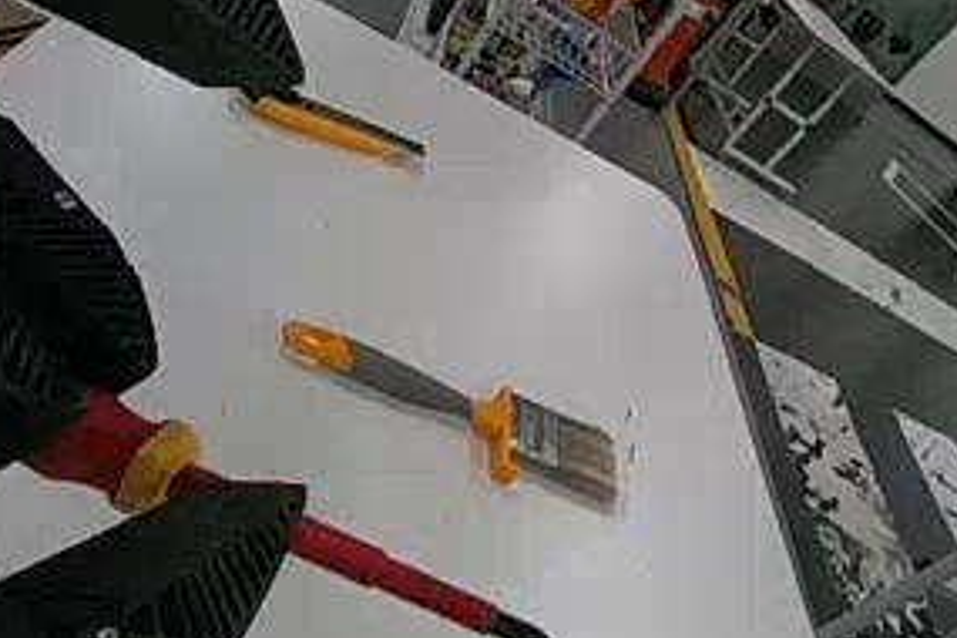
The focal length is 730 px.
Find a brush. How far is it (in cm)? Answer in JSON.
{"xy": [538, 441], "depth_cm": 45.5}
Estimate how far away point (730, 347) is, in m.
2.370
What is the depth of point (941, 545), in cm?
227.8
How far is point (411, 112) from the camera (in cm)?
67.9
